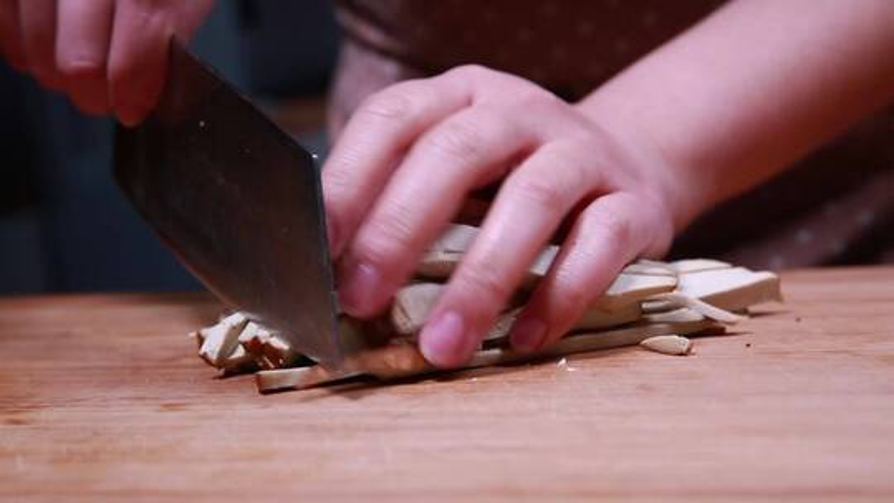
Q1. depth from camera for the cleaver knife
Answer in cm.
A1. 52.8 centimetres

